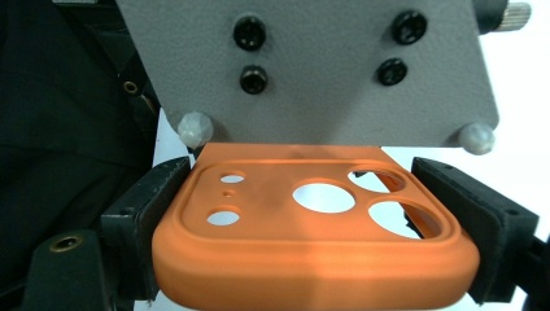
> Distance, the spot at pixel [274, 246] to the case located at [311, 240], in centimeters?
0.8 cm
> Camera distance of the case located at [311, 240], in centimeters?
5.7 cm
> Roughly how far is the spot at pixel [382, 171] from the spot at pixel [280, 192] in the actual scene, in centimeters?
3.4 cm
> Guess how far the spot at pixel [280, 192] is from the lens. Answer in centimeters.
7.3 cm
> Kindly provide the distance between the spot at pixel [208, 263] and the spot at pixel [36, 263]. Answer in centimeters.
3.2 cm
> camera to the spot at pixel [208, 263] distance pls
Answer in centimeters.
5.4 cm
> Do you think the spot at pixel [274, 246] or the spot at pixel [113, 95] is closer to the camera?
the spot at pixel [274, 246]
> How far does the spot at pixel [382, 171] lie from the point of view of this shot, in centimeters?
8.6 cm
